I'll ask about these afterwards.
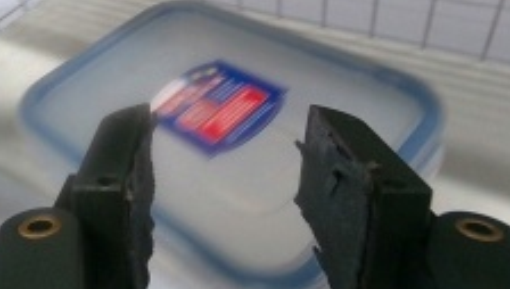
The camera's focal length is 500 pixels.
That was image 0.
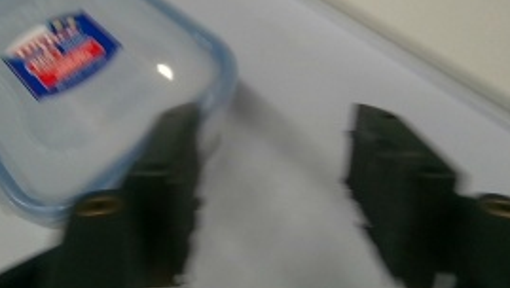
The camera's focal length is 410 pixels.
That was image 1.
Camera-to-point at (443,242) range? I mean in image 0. 71 mm.
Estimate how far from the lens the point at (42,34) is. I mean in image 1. 154 mm.
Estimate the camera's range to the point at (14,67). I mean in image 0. 265 mm.
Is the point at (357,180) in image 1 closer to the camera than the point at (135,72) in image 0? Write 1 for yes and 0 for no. 1
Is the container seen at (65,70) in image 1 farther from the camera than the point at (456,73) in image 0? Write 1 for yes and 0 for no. 0
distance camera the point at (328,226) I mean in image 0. 93 mm.
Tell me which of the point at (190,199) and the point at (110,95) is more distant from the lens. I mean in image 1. The point at (110,95).
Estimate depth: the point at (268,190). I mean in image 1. 178 mm.
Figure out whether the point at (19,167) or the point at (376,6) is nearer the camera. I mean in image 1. The point at (19,167).
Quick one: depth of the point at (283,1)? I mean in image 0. 304 mm.
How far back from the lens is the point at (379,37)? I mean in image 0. 264 mm.
